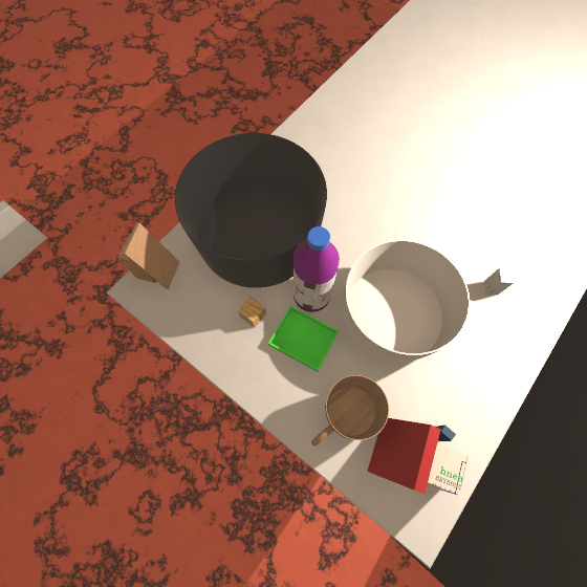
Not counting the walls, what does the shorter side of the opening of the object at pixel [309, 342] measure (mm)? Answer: 73 millimetres
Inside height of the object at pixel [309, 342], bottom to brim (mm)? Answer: 11 millimetres
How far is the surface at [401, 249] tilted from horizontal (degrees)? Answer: 87 degrees
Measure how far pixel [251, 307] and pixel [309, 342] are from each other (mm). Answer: 121 millimetres
